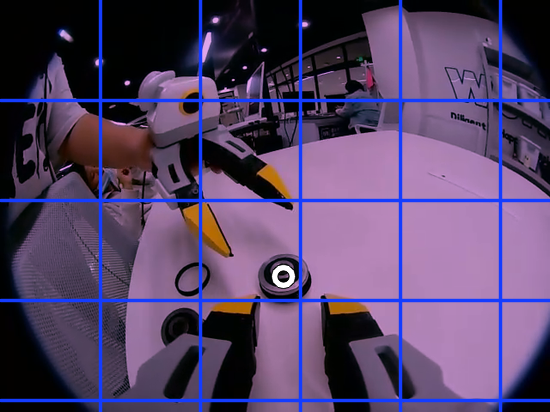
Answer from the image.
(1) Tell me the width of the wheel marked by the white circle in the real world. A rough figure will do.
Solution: About 4 centimeters, judging by the image.
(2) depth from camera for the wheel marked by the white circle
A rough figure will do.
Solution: About 13 centimeters.
